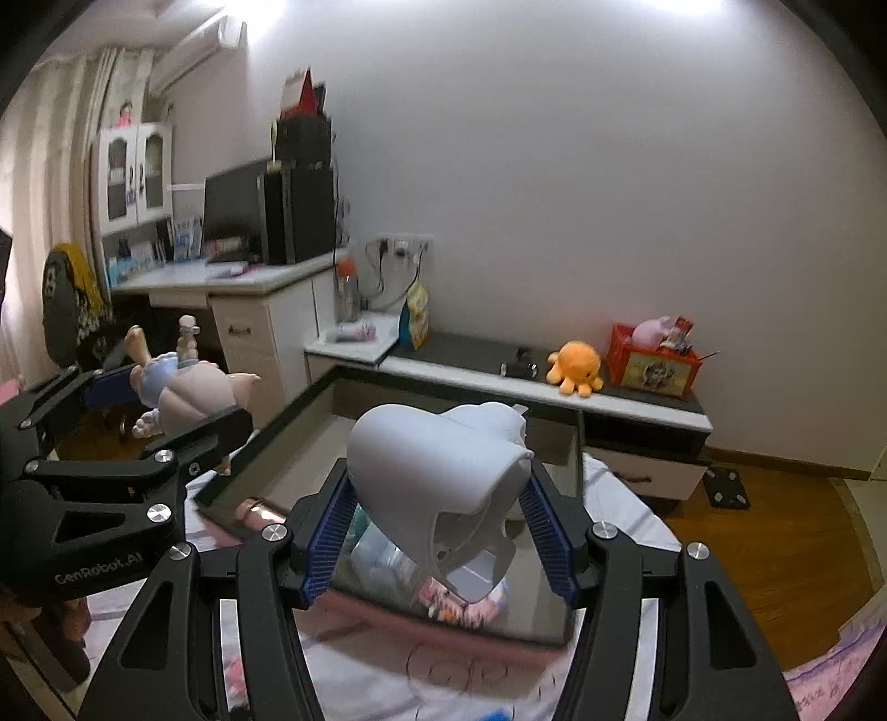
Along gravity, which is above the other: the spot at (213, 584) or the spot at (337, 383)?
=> The spot at (213, 584)
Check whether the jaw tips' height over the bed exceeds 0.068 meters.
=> Yes
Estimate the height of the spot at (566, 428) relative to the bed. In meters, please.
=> About 0.032 meters
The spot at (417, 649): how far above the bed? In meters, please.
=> About 0.000 meters
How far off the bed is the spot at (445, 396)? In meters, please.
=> About 0.038 meters
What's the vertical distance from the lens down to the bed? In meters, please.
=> About 0.239 meters
